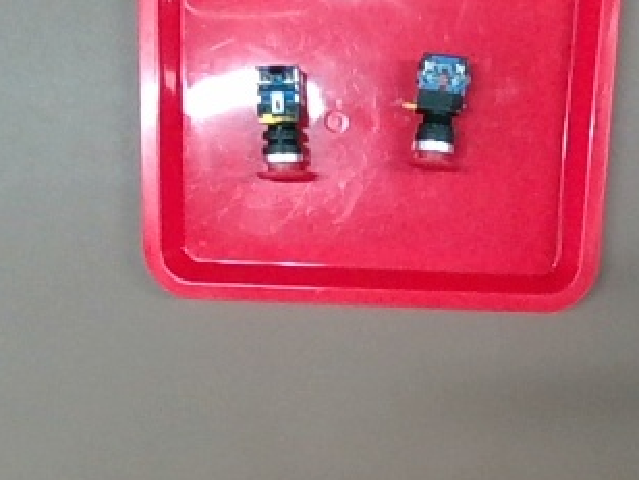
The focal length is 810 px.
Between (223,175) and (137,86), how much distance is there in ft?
0.29

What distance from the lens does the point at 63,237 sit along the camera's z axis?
0.64 m

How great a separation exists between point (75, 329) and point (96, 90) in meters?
0.18

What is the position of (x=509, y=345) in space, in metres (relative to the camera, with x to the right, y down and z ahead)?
(0.149, 0.083, 0.618)

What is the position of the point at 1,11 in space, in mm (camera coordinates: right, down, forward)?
(-230, -163, 628)

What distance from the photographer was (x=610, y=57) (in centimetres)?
56.6

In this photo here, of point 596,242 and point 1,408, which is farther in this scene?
point 1,408

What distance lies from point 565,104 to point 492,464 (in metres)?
0.28

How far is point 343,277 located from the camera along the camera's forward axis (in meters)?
0.61

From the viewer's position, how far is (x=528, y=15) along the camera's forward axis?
0.59 meters

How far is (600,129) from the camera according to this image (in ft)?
1.87

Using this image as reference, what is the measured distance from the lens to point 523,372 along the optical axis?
2.032 feet

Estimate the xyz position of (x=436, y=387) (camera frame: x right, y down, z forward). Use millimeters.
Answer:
(93, 117, 626)

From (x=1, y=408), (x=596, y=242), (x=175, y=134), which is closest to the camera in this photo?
(x=596, y=242)

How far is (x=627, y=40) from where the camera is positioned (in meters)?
0.59

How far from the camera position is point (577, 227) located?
1.910 feet

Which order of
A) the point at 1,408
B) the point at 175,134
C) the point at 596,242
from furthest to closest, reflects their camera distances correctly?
1. the point at 1,408
2. the point at 175,134
3. the point at 596,242

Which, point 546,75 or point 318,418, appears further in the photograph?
point 318,418

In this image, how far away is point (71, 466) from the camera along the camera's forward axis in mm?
655

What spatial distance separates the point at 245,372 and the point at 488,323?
0.20 meters

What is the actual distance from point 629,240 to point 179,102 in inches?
13.91

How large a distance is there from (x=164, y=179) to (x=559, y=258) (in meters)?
0.30

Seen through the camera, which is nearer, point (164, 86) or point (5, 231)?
point (164, 86)
